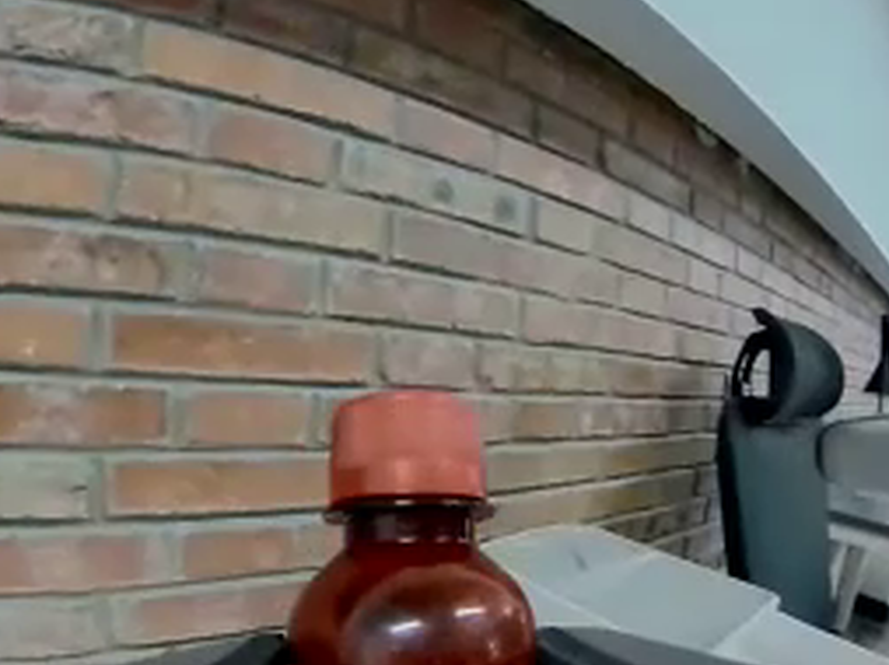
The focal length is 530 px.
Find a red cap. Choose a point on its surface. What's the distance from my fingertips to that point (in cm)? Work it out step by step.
Where the fingertips would meet: at (436, 621), depth ≈ 11.0 cm
Red cap: at (400, 442), depth ≈ 8.8 cm
Forward = object depth - fingertip depth = 8.8 - 11.0 = -2.2 cm
Right of the fingertips ≈ -0.8 cm
Down from the fingertips ≈ -4.3 cm
Total distance = √(forward² + right² + down²) = √((-2.2)² + (-0.8)² + (-4.3)²) = 4.9 cm
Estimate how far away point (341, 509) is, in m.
0.09
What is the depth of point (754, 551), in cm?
57.9
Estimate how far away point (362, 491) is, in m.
0.09
